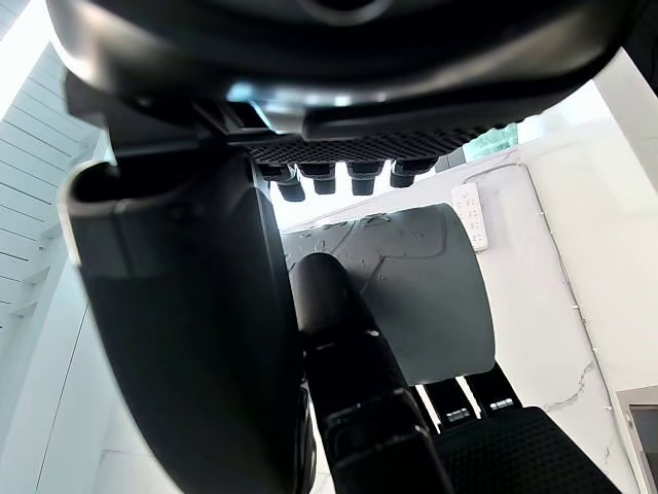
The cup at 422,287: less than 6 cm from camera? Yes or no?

No.

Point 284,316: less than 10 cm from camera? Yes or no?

Yes.

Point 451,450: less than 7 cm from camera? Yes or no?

No.

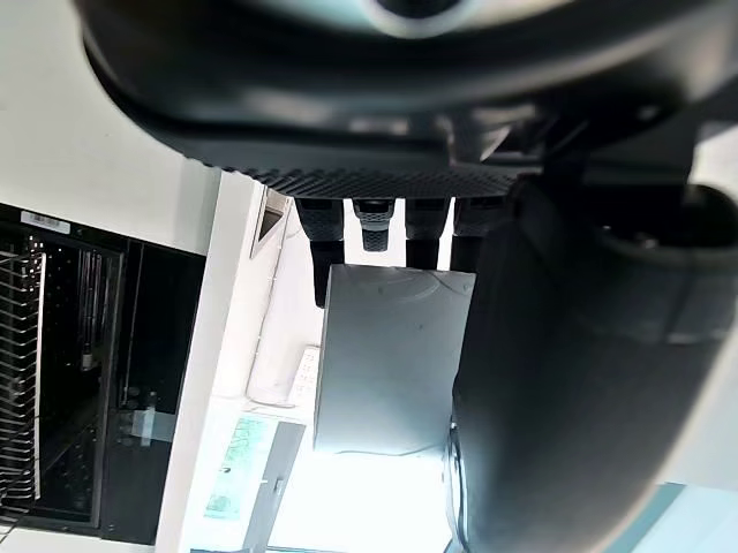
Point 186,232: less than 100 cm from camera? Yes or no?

Yes.

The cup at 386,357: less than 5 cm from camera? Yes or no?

No.

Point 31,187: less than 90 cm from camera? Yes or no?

Yes.

